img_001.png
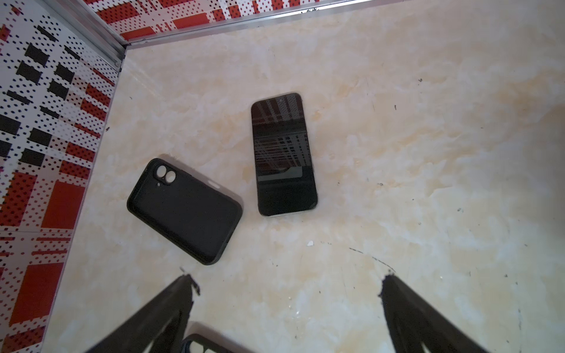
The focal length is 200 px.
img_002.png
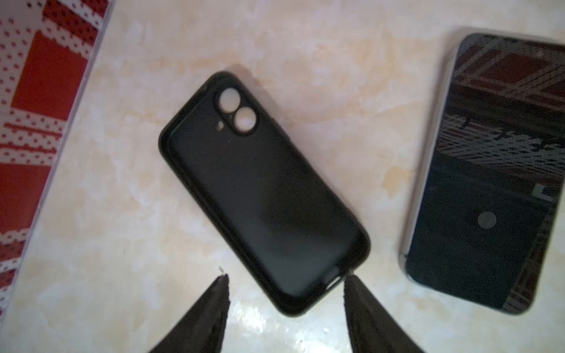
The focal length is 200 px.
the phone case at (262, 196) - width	0.075 m
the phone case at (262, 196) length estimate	0.154 m
